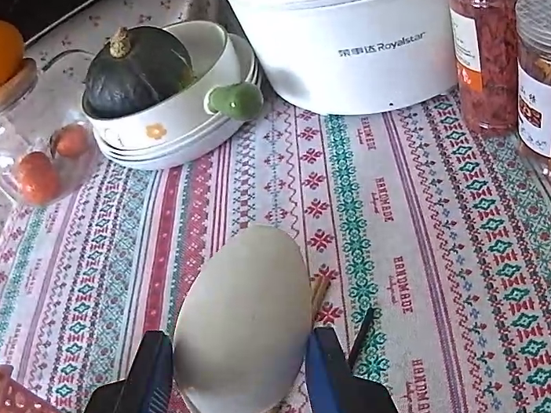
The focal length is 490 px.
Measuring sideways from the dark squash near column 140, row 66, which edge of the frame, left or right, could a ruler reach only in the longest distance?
Right
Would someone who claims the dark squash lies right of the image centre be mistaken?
Yes
